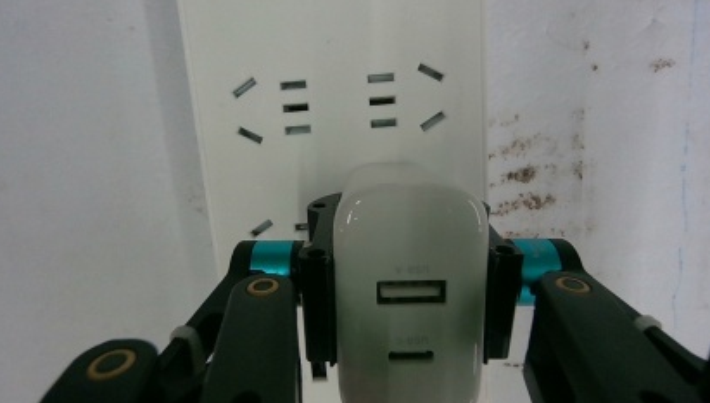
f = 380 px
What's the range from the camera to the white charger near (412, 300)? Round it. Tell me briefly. The z-distance from the camera to the white charger near (412, 300) is 8cm.
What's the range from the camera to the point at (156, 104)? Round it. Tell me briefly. The z-distance from the camera to the point at (156, 104) is 14cm.
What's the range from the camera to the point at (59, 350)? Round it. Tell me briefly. The z-distance from the camera to the point at (59, 350) is 16cm.
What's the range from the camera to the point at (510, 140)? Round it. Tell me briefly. The z-distance from the camera to the point at (510, 140) is 14cm.
